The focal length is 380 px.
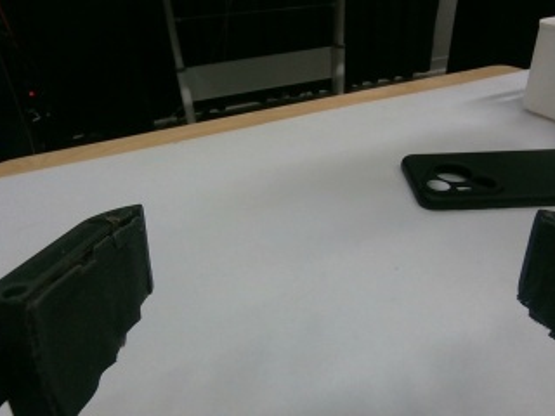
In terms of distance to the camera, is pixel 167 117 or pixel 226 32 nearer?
pixel 226 32

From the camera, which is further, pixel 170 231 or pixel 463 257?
pixel 170 231

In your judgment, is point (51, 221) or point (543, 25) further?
point (543, 25)

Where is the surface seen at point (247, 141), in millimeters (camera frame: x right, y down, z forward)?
(-32, -71, 405)

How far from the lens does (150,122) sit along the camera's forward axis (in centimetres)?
166.2

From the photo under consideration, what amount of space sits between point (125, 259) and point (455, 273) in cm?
20.1

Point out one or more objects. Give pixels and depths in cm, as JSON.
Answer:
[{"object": "black case", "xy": [517, 177], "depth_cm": 28.6}]

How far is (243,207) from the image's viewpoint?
30.0 cm

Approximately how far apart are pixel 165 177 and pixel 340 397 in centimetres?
25.1

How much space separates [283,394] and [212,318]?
0.061 meters

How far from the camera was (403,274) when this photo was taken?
0.737ft

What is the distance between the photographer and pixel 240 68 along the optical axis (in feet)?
5.647

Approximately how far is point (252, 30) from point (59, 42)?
82.4cm

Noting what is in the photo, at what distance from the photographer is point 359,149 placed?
0.368 metres

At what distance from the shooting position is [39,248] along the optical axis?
275mm

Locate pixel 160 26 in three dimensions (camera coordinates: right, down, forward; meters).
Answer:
(-0.519, -0.809, 1.708)

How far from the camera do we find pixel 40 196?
0.337 m

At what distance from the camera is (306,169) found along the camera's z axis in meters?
0.345
